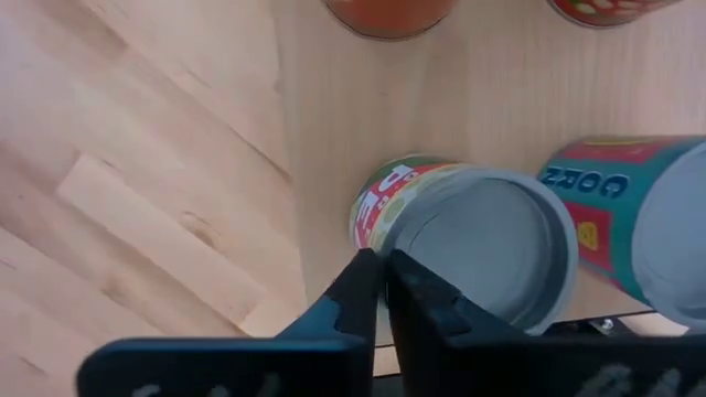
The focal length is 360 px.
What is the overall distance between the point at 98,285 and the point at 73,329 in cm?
4.8

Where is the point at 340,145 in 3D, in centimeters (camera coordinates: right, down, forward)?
(-0.4, -2.4, 15.7)

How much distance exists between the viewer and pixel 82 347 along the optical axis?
0.317 m

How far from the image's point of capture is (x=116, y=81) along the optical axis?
0.927ft

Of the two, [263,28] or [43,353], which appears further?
[43,353]

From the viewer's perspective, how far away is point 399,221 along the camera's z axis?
104 mm

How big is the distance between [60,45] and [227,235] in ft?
0.635

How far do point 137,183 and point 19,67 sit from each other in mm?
120

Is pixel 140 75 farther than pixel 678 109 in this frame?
Yes

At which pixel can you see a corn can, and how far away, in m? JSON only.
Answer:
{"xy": [629, 210], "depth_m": 0.120}

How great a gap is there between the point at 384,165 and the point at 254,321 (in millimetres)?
232

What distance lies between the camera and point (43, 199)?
11.55 inches

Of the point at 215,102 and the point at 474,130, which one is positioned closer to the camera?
the point at 474,130

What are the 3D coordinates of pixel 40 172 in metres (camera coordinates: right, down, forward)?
(-0.252, -0.023, 0.290)

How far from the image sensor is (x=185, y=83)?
0.286 meters

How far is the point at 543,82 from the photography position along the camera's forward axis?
157 millimetres

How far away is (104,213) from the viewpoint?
299 mm

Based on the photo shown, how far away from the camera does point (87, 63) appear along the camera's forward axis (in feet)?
0.915
